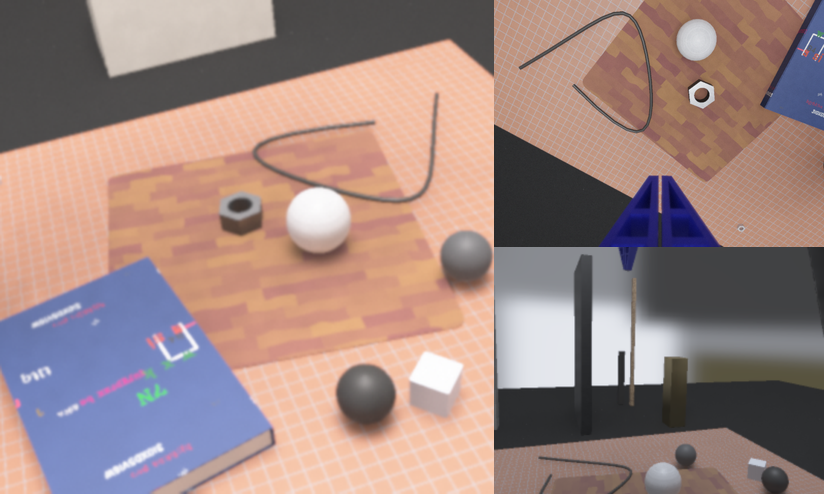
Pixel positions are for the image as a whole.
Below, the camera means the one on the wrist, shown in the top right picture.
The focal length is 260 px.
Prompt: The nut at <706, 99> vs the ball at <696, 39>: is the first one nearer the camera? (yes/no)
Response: No

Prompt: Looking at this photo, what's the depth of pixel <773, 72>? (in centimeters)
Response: 41.0 cm

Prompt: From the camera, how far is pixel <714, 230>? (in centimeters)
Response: 51.9 cm

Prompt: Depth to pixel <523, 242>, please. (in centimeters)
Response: 132.3 cm

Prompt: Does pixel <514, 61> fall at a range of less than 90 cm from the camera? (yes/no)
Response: Yes

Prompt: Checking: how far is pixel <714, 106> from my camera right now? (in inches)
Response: 16.9 in

